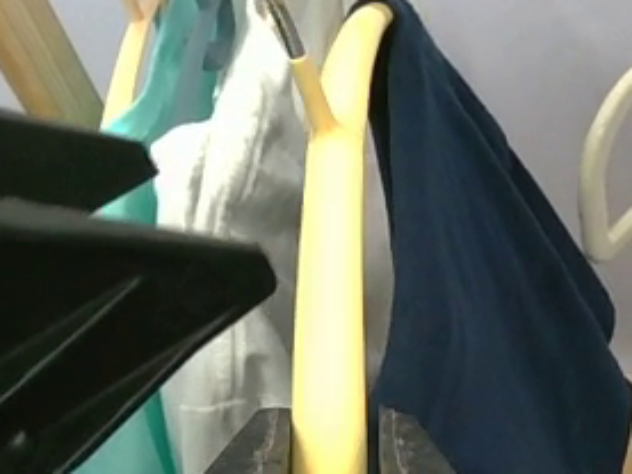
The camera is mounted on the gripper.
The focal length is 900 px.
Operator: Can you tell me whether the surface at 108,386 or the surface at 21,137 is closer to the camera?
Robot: the surface at 108,386
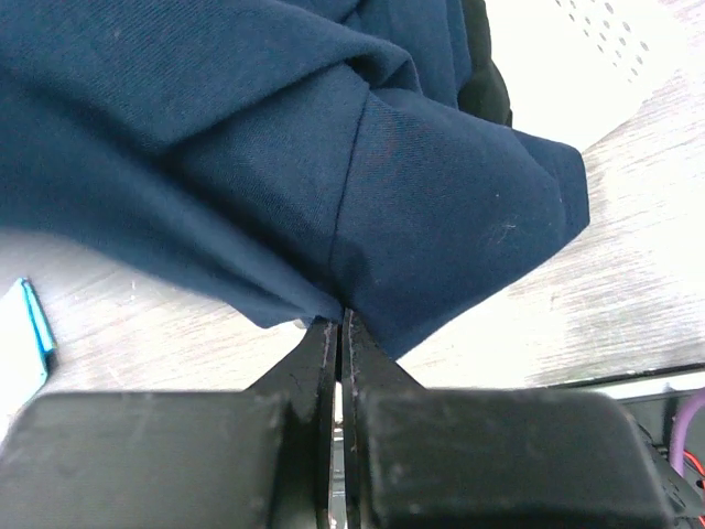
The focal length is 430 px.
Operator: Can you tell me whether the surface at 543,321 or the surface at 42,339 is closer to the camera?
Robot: the surface at 543,321
